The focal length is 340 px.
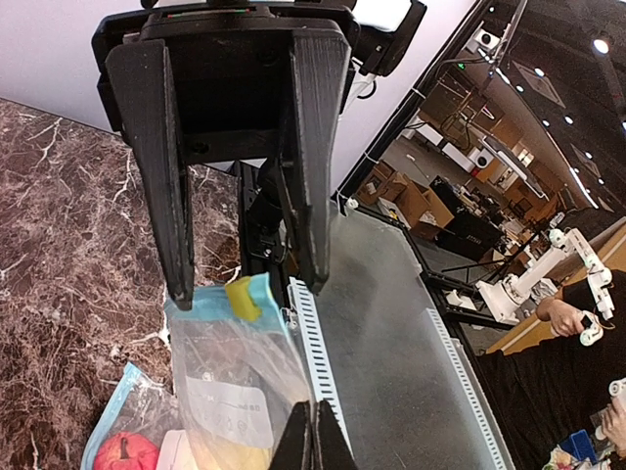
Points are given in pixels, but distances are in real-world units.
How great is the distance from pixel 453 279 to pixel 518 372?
35.6cm

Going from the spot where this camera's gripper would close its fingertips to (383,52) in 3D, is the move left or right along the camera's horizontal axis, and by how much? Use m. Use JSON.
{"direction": "right", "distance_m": 0.103}

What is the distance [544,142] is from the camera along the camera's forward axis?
3.910 m

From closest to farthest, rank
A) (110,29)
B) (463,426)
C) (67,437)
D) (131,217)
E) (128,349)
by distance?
(110,29) < (67,437) < (128,349) < (131,217) < (463,426)

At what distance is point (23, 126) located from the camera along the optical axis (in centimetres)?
44.7

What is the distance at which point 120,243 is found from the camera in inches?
16.58

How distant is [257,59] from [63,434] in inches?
13.43

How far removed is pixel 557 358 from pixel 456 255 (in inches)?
121.83

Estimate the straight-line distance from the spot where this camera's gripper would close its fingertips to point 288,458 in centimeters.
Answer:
3.1

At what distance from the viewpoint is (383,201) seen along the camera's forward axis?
10.956 ft

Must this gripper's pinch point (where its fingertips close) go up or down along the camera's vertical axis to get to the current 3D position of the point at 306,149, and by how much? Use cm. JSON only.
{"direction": "up", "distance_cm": 7.8}

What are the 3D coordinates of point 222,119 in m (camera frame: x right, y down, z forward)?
(-0.033, -0.047, 0.128)

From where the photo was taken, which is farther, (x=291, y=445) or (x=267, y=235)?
(x=267, y=235)

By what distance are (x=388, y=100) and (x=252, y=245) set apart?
1.555ft

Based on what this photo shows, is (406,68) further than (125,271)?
Yes

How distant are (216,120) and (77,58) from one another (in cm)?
65.7

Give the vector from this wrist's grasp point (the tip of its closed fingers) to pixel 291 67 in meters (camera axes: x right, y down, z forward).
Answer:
(-0.006, -0.106, 0.001)

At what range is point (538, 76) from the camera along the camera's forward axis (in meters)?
3.567

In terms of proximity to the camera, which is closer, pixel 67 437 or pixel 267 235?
pixel 67 437

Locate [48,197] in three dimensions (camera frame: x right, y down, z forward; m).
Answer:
(-0.377, -0.057, 0.392)

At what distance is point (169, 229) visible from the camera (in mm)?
79

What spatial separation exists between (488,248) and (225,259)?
3.972 metres

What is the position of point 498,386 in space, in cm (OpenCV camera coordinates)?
(52.3, 40.4, 74.1)

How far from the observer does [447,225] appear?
337.2cm

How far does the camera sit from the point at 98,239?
403 mm

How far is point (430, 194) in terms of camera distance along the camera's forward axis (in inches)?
138.13

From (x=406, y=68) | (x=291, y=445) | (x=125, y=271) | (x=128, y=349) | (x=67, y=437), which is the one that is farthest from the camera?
(x=406, y=68)
